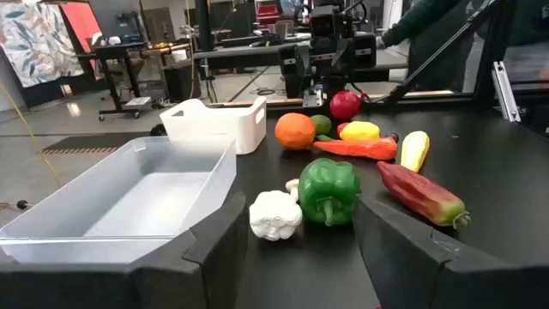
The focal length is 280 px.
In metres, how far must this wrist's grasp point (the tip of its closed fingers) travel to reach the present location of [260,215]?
0.20

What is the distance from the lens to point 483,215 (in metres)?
0.33

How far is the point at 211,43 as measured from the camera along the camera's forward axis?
117.3cm

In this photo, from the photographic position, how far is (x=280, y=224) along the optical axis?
0.31 m

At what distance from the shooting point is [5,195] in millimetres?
2341

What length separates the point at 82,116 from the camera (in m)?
4.52

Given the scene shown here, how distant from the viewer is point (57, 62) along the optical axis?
18.185ft

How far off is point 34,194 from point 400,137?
2901 mm

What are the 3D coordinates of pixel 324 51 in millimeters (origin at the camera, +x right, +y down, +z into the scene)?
(93, -204, 537)

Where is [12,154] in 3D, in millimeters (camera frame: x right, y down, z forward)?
(-3077, -28, 3201)

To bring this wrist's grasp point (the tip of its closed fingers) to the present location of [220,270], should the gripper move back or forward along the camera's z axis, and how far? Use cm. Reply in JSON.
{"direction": "back", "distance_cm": 4.0}

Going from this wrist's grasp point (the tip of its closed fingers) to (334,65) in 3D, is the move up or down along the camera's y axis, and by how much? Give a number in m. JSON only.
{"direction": "up", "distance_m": 0.178}

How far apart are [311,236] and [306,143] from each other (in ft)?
0.74

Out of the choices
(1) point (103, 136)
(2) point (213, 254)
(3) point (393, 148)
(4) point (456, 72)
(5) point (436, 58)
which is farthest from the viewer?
(1) point (103, 136)

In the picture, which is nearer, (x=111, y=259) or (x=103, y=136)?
(x=111, y=259)

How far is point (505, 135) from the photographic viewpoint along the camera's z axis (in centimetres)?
52.1

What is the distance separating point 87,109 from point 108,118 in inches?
40.42

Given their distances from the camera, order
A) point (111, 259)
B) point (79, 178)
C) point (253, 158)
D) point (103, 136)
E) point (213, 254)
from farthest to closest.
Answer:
point (103, 136) > point (253, 158) > point (79, 178) > point (111, 259) > point (213, 254)

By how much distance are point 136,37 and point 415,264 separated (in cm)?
510.6

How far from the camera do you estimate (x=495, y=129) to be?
21.61 inches

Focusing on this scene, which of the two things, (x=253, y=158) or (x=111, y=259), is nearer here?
(x=111, y=259)

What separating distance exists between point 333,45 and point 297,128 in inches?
6.97

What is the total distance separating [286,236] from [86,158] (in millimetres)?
3288

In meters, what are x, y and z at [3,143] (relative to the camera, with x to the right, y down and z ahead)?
(-3.551, -0.176, 3.581)

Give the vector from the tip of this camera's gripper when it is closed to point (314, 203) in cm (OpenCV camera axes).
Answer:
(3.2, 3.3, 20.4)

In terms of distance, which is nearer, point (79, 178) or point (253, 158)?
point (79, 178)

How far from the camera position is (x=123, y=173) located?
439 millimetres
